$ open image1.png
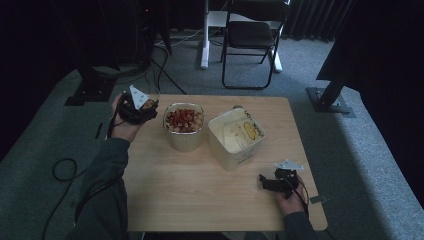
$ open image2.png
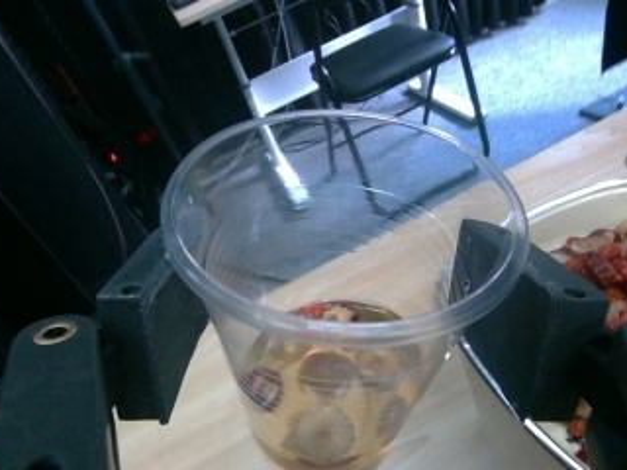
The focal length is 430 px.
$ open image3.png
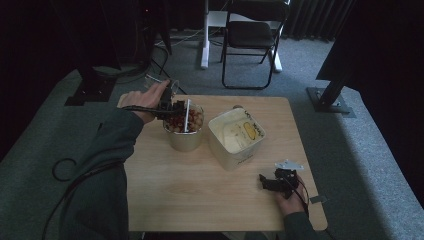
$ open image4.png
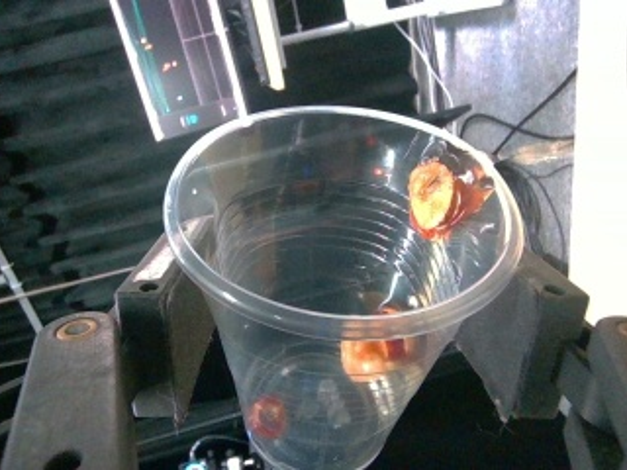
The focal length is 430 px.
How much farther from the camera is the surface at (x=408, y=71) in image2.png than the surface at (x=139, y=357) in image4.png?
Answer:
3.7ft.
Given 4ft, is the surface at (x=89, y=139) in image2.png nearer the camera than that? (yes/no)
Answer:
No.
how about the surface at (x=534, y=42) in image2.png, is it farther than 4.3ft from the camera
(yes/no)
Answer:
Yes.
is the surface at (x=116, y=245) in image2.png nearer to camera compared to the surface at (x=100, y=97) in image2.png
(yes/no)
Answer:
Yes.
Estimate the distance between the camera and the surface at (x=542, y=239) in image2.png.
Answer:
0.8ft.
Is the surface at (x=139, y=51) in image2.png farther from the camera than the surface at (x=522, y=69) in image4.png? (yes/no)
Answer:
Yes.
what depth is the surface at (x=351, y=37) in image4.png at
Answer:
6.2ft.
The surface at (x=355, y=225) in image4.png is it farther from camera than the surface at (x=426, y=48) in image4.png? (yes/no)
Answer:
No.
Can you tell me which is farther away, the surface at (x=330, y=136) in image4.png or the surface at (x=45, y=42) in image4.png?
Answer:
The surface at (x=45, y=42) in image4.png.
